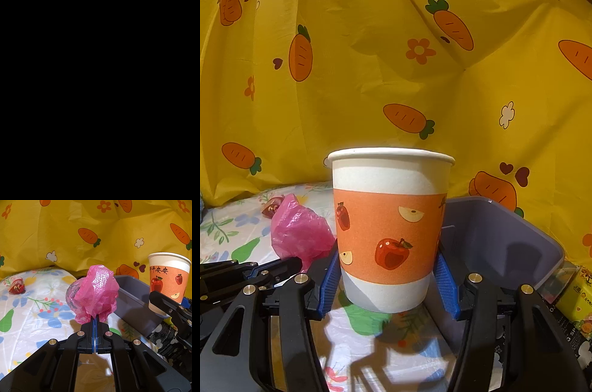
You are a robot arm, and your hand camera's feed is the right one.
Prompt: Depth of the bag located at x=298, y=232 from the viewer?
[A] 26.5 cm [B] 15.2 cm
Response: B

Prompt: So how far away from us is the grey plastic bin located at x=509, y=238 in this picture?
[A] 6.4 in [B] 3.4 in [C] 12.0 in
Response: C

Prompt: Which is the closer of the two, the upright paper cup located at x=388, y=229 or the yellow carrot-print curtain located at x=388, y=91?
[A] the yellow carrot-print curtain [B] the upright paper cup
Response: B

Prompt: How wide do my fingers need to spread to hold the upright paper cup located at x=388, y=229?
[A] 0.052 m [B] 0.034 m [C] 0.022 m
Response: A

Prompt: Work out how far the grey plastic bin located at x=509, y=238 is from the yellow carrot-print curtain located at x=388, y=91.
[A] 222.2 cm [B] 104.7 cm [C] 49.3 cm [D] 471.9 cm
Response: C

